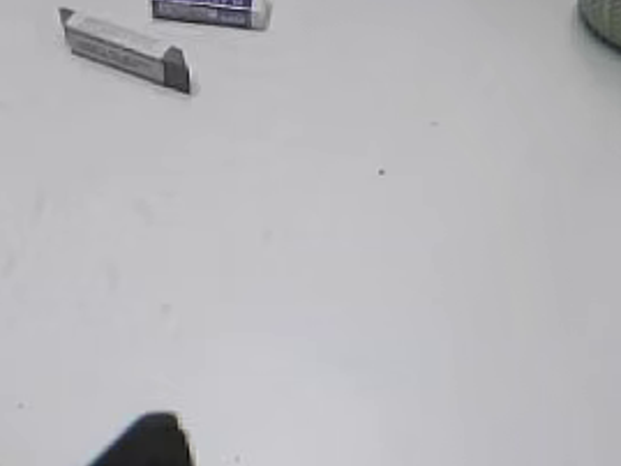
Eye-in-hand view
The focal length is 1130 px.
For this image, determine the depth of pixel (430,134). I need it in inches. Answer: Estimated at 18.0 in.
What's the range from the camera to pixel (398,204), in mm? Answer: 433 mm from the camera.
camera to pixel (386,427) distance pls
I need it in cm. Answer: Its depth is about 37.1 cm.
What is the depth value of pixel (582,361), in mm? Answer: Estimated at 387 mm.
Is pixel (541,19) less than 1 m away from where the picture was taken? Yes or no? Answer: yes
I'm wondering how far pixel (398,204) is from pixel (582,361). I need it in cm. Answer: Looks like 9.5 cm.
